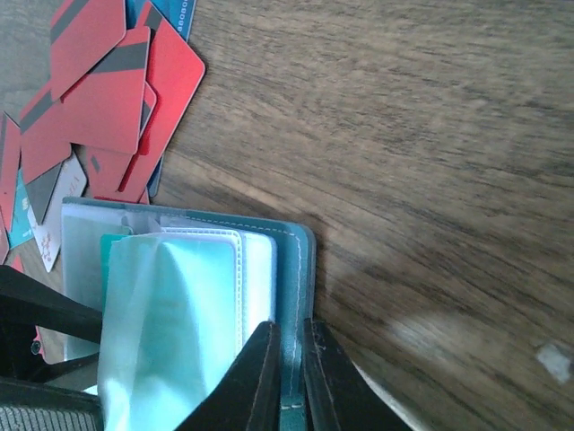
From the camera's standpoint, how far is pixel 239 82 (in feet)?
0.392

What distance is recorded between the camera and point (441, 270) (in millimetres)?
82

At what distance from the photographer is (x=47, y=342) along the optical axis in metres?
0.242

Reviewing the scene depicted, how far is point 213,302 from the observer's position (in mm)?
105

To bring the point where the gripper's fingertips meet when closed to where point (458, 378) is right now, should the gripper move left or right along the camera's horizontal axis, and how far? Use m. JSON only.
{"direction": "right", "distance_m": 0.039}

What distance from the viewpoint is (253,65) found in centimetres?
11.5

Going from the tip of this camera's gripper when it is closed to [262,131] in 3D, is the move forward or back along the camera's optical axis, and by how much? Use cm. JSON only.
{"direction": "forward", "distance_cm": 1.9}

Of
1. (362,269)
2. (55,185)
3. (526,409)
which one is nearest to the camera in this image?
(526,409)

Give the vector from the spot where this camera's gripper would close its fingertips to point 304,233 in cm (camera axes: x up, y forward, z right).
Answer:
(2.9, 0.4, 0.4)

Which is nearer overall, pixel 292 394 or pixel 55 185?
pixel 292 394

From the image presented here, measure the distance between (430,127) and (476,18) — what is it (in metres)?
0.024

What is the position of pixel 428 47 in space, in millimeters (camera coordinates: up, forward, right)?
(40, 82, 34)

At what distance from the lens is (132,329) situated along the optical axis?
0.120 meters

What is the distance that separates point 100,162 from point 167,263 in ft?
0.318

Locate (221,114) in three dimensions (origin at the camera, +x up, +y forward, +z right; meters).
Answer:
(0.036, 0.125, -0.023)

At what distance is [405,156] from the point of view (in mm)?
86

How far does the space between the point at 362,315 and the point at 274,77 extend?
7.6cm

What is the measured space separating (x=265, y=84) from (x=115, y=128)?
9.0cm

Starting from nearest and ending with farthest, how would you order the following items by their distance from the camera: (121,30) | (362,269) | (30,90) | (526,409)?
(526,409) → (362,269) → (121,30) → (30,90)

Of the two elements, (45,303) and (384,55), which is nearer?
(384,55)

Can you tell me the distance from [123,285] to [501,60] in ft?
0.420

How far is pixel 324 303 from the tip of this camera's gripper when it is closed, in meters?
0.015

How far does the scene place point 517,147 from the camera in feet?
0.236

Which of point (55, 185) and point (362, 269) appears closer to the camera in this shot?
point (362, 269)

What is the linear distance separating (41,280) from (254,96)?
8.77 inches

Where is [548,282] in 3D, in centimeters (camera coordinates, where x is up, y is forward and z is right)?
(-1.3, 6.9, 5.3)

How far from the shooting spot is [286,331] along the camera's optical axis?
0.102m
